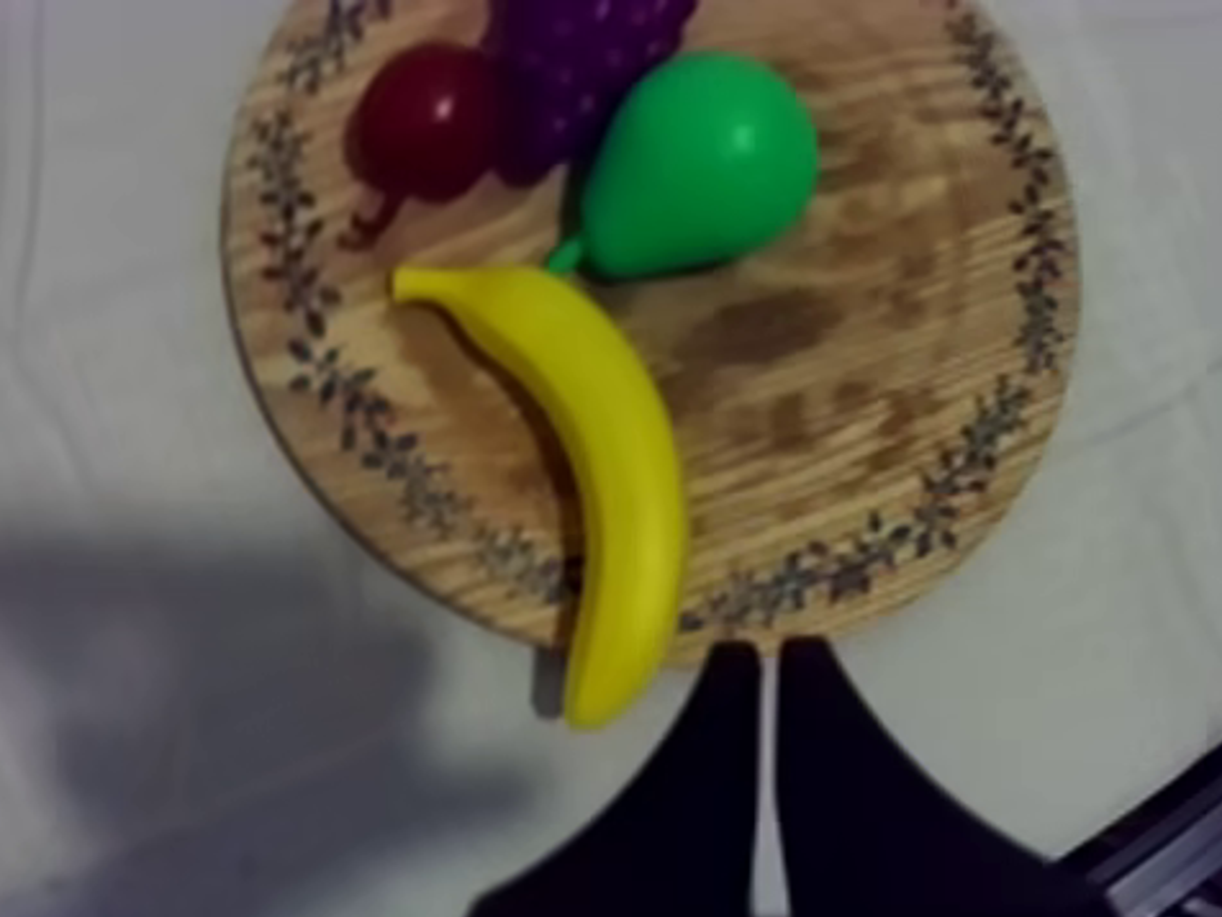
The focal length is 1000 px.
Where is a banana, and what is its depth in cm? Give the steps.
Location: (589, 476)
Endpoints: (494, 266), (659, 670)
Span in the image = √((659 - 494)² + (670 - 266)²) = 436 px
True span ≈ 13.8 cm
Distance = focal length × true span / span in the image = 1000 × 13.8 / 436 = 31.7 cm
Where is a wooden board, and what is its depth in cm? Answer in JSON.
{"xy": [920, 335], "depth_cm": 37.5}
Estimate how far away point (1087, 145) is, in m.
0.424
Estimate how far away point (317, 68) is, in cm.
29.9
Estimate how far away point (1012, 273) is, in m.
0.386
